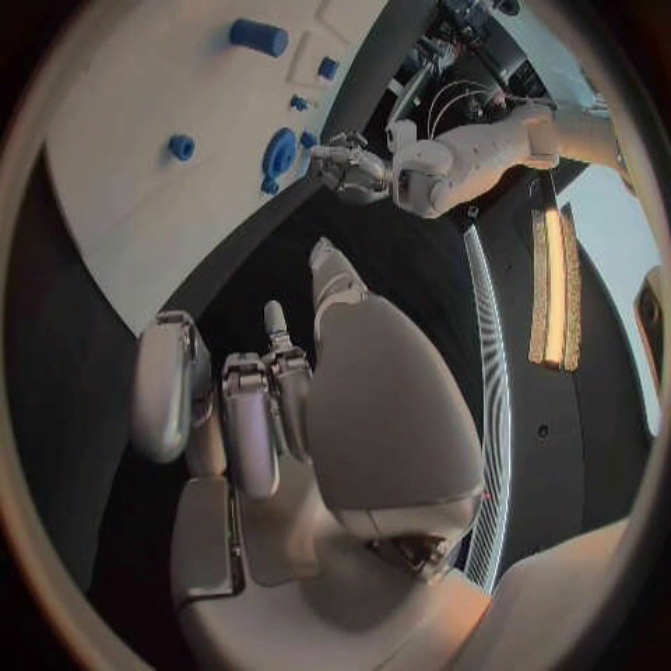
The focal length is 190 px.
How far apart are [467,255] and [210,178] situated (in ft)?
9.539

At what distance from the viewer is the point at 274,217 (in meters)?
0.376

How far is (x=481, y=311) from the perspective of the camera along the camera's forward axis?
159.8 cm

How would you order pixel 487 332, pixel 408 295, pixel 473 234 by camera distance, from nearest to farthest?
pixel 408 295 → pixel 487 332 → pixel 473 234

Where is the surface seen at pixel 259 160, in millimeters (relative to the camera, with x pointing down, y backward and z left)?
(-178, -190, 89)

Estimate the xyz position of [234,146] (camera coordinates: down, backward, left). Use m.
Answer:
(-0.150, -0.136, 0.095)

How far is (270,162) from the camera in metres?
0.200

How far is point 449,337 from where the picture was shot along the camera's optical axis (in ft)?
4.006

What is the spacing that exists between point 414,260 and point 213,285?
1.370 metres

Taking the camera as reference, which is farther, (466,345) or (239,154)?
(466,345)

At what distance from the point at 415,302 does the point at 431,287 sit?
295mm

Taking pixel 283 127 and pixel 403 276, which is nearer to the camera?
pixel 283 127

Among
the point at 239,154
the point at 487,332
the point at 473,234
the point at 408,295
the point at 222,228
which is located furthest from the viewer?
the point at 473,234

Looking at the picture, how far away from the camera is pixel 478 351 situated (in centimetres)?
141.7

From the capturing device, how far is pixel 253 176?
20.2 centimetres

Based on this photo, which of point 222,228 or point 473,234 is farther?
point 473,234

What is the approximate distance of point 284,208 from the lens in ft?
1.302

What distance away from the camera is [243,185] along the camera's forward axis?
0.643 ft

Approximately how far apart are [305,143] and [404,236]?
51.97 inches

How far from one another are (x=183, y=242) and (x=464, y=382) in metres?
1.579

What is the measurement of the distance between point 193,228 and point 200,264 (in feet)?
0.219

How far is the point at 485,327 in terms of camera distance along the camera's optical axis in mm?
1481

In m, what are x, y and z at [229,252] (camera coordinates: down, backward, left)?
(-0.111, -0.278, 0.167)
